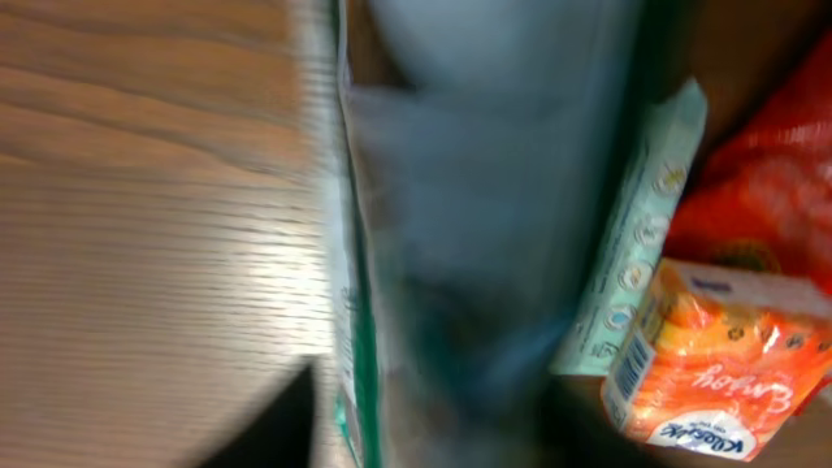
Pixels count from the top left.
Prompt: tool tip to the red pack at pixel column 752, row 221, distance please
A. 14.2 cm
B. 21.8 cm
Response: A.

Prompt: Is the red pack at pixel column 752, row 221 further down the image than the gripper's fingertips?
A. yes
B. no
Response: B.

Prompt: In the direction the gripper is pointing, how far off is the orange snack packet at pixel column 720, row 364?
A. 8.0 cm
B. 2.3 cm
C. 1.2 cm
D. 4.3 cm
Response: D.

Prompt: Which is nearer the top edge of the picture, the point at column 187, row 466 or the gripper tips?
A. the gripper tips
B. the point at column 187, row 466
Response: A.

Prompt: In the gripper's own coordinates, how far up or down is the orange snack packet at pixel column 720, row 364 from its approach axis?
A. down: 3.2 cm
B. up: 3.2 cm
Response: A.

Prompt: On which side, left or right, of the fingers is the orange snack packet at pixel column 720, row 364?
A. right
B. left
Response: A.

